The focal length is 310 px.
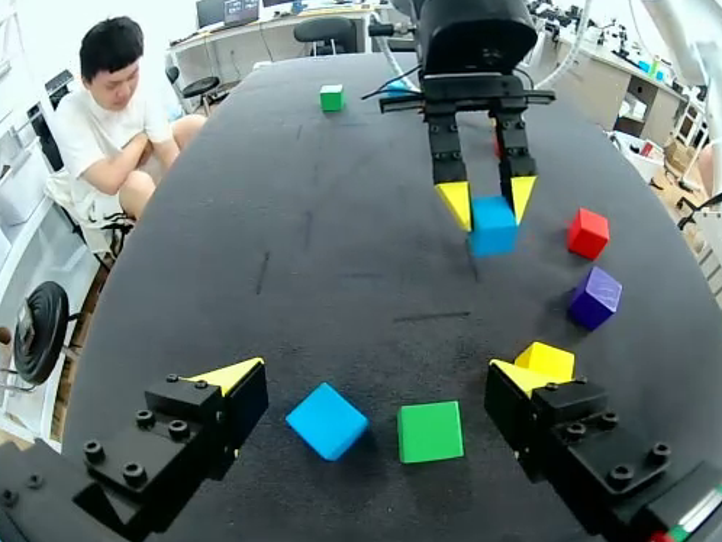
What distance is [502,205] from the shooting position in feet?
0.645

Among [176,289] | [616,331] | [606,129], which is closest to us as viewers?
[616,331]

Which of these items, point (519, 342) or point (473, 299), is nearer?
point (519, 342)

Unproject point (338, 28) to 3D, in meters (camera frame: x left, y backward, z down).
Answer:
(0.139, -1.253, -1.291)

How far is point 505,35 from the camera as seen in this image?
117 mm

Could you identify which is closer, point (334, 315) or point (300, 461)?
point (300, 461)

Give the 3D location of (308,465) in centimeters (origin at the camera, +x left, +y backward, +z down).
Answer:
(3.2, -15.0, 11.4)

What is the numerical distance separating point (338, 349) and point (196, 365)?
104mm

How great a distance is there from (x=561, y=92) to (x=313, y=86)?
1946 mm

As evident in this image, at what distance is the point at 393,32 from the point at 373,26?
17 mm

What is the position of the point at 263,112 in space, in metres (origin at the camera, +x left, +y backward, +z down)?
(0.156, -0.415, -0.245)

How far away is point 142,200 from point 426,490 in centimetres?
99.5

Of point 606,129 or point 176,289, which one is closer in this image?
point 176,289

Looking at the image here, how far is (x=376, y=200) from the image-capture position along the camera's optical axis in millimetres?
274

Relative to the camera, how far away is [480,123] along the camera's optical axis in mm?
360

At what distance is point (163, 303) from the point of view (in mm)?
219

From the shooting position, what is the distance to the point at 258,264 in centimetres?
23.8

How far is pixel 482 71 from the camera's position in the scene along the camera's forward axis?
0.546 feet

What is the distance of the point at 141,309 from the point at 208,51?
10.482 feet

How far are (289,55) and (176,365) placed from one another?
9.811 feet

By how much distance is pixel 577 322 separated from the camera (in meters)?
0.188

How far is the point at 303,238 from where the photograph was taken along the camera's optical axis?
25.2 centimetres

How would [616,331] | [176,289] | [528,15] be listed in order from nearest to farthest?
1. [528,15]
2. [616,331]
3. [176,289]
